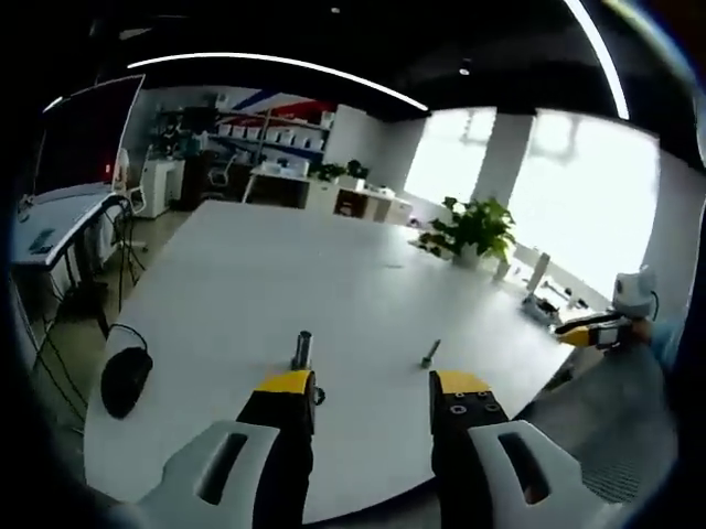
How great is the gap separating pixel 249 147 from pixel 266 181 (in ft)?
3.704

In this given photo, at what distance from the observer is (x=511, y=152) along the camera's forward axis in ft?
7.654

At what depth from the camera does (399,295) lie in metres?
0.589

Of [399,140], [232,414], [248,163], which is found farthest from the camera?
[399,140]

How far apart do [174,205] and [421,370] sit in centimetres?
404.7

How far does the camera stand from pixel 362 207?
3.831m

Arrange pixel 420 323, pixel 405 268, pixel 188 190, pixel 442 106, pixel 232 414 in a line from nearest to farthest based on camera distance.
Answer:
pixel 232 414 < pixel 420 323 < pixel 405 268 < pixel 188 190 < pixel 442 106

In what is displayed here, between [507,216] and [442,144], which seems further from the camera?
[442,144]

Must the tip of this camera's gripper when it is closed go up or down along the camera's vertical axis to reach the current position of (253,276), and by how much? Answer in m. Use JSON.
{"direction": "up", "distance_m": 0.036}

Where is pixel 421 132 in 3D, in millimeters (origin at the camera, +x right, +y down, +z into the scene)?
(1105, -2804, 4118)

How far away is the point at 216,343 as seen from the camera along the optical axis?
0.921ft

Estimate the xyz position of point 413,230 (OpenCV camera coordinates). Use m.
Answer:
(0.281, -0.240, 1.428)

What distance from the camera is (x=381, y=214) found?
3717 millimetres

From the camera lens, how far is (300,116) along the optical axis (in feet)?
14.643

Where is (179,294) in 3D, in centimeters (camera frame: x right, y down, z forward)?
(-35.3, 4.8, 32.9)

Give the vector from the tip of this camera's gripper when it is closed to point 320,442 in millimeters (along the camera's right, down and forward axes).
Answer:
(-51, 144, 81)

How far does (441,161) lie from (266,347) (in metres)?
4.152

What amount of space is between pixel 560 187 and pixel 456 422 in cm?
289.4

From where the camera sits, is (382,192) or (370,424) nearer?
(370,424)

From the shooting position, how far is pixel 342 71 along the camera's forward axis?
3.145m

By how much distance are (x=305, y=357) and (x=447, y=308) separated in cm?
43.2

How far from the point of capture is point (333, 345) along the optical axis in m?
0.362

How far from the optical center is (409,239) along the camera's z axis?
1182 millimetres

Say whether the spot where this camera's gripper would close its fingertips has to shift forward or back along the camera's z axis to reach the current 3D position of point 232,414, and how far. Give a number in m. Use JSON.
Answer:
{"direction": "forward", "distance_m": 0.071}

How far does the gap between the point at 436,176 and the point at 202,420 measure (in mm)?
4243

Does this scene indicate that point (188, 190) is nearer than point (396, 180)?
Yes

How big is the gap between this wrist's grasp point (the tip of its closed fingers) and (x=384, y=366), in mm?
249
